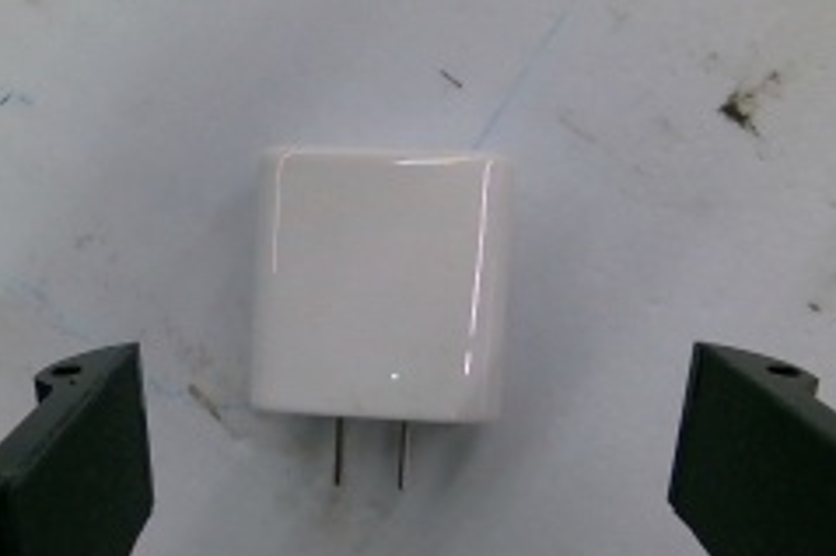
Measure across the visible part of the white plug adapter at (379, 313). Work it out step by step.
True span ≈ 4.8 cm
Edge pixels: (375, 416), (386, 151)
Span in the image = √((386 − 375)² + (416 − 151)²) = 265 px
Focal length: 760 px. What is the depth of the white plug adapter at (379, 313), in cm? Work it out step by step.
Distance from the camera = focal length × true span ÷ span in the image = 760 × 4.8 ÷ 265 = 13.8 cm
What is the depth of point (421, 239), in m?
0.137
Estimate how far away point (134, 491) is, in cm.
11.2
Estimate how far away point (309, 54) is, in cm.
16.0
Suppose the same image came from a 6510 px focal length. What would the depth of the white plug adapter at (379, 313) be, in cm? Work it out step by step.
Distance from the camera = focal length × true span ÷ span in the image = 6510 × 4.8 ÷ 265 = 117.9 cm
